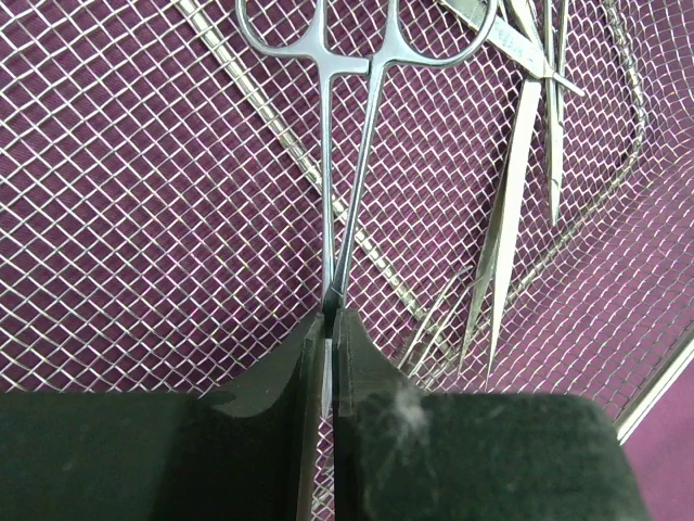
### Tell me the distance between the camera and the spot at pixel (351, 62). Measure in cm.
approximately 12.5 centimetres

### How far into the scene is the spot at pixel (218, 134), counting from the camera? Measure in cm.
approximately 13.1 centimetres

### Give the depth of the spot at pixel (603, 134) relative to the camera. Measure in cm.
approximately 19.9 centimetres

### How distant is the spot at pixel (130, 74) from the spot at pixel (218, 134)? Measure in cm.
approximately 2.8 centimetres

